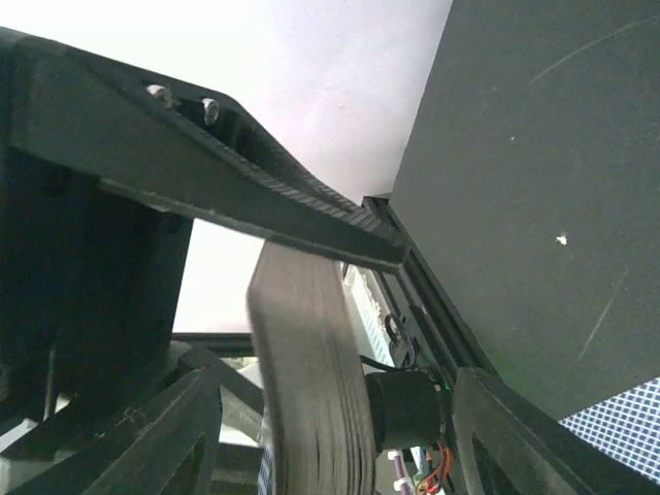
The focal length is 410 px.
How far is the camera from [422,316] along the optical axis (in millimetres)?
395

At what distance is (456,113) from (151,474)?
1.241ft

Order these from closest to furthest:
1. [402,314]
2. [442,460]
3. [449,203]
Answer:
1. [442,460]
2. [449,203]
3. [402,314]

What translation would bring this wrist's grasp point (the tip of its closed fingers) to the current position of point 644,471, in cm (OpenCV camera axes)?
(15.0, 7.4, 9.7)

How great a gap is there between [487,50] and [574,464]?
35.3 centimetres

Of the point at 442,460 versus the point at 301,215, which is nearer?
the point at 301,215

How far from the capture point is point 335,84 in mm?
492

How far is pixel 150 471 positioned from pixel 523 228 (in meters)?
0.278

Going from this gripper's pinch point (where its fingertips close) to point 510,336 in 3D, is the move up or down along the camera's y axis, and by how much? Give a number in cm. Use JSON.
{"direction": "down", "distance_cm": 2.9}

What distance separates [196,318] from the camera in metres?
0.673

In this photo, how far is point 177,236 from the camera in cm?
12.4

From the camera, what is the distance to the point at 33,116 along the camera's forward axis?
75mm

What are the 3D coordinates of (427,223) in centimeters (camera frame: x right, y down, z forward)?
(10.3, -2.6, 41.1)

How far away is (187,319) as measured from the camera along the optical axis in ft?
2.203

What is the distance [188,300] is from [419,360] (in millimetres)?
408

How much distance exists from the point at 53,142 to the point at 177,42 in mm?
428

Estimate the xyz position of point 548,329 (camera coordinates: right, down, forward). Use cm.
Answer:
(14.1, 5.1, 25.4)

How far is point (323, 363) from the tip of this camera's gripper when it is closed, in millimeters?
8

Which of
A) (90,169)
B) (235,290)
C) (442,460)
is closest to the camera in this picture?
(90,169)

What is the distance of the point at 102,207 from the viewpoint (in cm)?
9.6

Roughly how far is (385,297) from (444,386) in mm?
160

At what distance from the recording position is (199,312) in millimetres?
668

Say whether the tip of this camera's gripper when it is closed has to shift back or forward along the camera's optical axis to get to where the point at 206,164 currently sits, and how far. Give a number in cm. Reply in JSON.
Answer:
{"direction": "back", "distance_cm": 1.9}

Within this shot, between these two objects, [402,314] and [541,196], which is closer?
[541,196]

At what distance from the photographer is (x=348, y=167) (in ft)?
1.841

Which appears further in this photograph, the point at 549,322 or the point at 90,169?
the point at 549,322

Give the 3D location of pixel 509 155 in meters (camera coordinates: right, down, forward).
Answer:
(0.137, -0.069, 0.298)
